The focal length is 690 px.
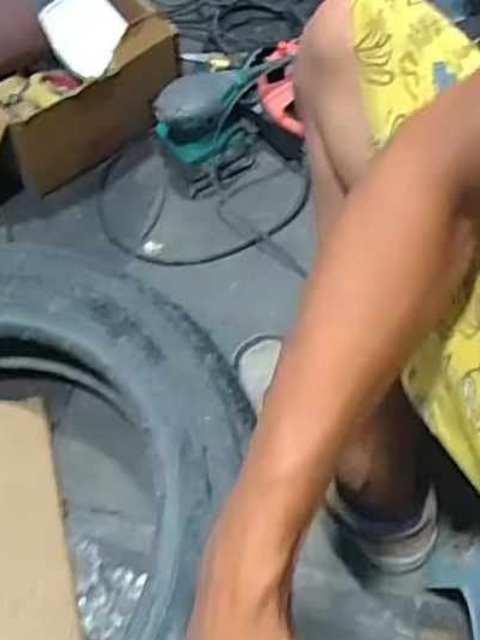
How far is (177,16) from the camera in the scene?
3.426ft

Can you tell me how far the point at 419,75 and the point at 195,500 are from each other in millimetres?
370

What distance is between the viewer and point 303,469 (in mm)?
340

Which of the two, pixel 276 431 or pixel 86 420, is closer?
pixel 276 431

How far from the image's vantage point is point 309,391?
1.126ft

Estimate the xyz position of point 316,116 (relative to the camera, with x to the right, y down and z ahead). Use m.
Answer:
(0.052, -0.138, 0.457)

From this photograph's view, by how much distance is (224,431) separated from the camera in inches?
23.35

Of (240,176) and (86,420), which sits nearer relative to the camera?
(86,420)

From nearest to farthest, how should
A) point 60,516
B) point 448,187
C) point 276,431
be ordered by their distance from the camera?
point 448,187, point 276,431, point 60,516

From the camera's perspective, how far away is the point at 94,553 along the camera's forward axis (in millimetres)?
697

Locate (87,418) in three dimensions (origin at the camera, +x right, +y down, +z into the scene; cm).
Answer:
(-16.2, 10.3, 76.4)

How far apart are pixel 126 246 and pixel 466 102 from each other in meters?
0.611

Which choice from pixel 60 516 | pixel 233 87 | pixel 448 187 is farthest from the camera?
pixel 233 87

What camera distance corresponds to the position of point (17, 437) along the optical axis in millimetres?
730

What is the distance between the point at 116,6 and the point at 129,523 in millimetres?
633

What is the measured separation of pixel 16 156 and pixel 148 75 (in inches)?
7.53

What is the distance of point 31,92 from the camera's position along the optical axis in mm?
855

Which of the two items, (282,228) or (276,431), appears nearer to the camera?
(276,431)

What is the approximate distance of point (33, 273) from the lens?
0.680m

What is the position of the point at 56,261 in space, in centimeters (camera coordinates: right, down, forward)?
(-18.2, -5.9, 69.4)

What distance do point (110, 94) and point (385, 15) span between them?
0.483 metres

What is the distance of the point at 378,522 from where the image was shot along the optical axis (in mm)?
629

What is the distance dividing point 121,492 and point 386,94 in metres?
0.493
